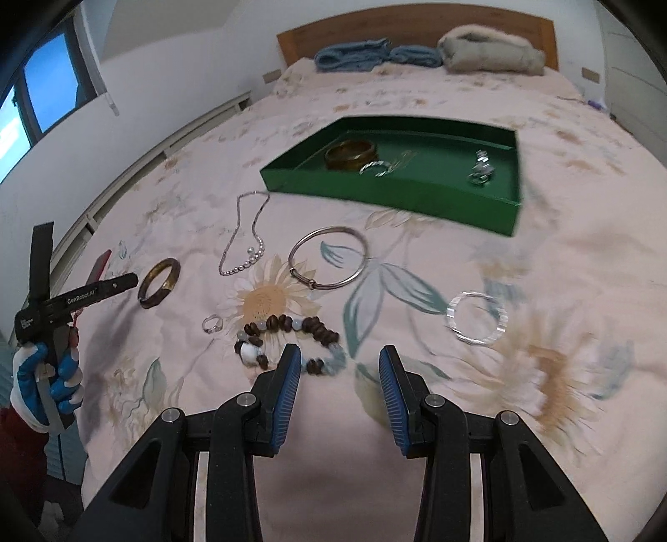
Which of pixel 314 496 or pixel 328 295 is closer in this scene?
pixel 314 496

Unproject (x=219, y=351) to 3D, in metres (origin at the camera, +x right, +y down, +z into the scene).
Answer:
(-0.093, 0.052, 0.181)

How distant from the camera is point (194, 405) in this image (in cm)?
15.5

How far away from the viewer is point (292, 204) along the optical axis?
283 millimetres

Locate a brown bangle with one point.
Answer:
(350, 154)

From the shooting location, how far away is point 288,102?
93.5cm

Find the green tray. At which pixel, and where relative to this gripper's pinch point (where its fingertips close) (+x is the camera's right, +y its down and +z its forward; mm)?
(396, 192), offset (51, -121, 92)

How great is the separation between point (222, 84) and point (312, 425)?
2.21 metres

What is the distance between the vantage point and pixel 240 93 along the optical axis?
1547 millimetres

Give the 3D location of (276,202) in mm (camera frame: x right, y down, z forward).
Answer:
(-78, -101, 299)

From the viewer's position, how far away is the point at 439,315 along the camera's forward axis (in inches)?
6.18

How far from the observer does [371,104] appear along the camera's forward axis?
54.4 cm

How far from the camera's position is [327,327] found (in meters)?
0.17

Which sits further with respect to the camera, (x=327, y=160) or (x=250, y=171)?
(x=250, y=171)

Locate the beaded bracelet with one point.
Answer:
[290, 325]

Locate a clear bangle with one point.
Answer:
(477, 318)

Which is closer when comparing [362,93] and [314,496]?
[314,496]

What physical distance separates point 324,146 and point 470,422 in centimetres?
42.2

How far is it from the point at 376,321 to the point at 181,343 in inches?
6.77

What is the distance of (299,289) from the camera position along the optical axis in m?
0.20

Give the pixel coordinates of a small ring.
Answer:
(211, 323)
